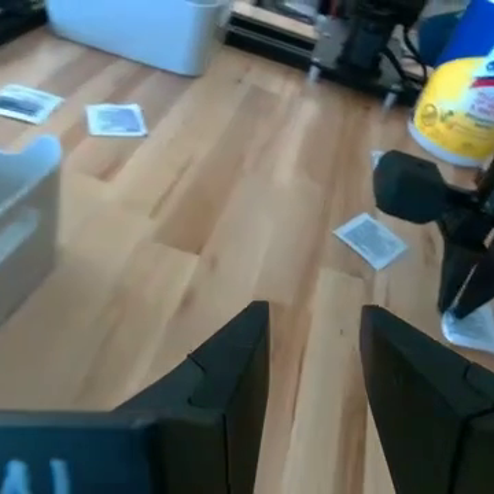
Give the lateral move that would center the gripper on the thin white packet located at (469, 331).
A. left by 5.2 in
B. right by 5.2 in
B.

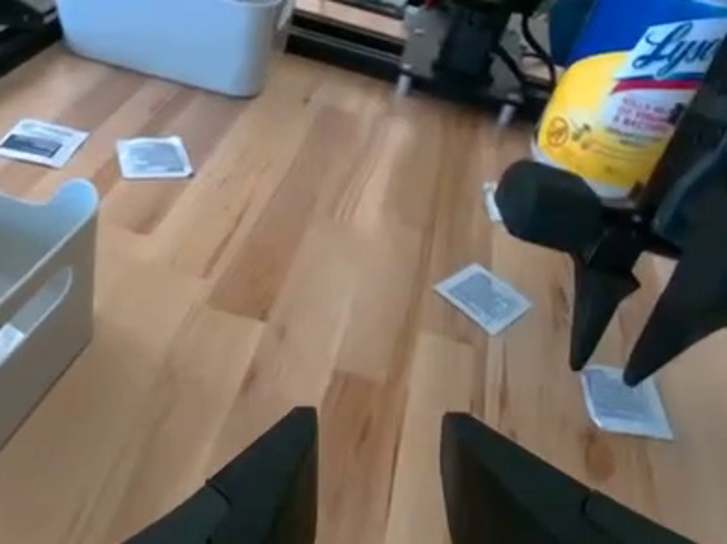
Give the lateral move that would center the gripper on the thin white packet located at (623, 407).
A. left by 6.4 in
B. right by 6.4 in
B.

